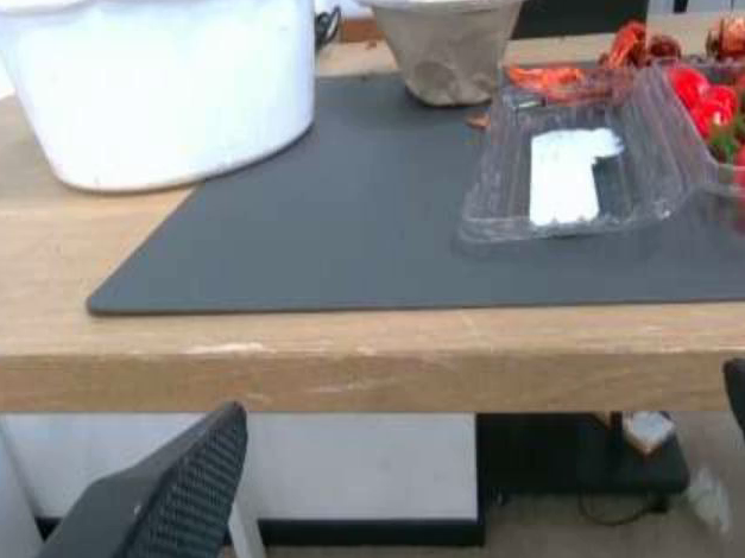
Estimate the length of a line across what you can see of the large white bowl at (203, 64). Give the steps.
Real size ≈ 18.7 cm
Edge pixels: (22, 106), (314, 40)
Size in pixels = √((314 − 22)² + (106 − 40)²) = 299 px
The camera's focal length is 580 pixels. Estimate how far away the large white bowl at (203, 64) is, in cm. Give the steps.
Depth = focal length × real size / size in pixels = 580 × 18.7 / 299 = 36.3 cm
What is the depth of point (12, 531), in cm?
107.9
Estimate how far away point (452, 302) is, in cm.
24.0
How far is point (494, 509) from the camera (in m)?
1.20
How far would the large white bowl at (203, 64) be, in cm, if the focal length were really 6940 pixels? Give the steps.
Depth = focal length × real size / size in pixels = 6940 × 18.7 / 299 = 434.0 cm
